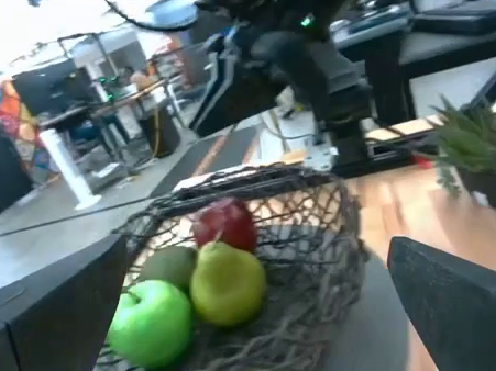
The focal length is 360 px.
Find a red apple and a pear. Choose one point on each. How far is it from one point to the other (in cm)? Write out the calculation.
Red apple: pixel (226, 217), depth ≈ 42.2 cm
Pear: pixel (228, 282), depth ≈ 34.0 cm
Gap in the image plane ≈ 5.5 cm
Depth gap = 42.2 - 34.0 = 8.2 cm
Total distance = √(gap in the image plane² + depth gap²) = √(5.5² + 8.2²) = 9.9 cm
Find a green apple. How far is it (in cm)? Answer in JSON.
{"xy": [150, 328], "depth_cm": 32.1}
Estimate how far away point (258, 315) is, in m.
0.361
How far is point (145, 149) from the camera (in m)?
4.181
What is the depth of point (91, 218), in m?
3.352
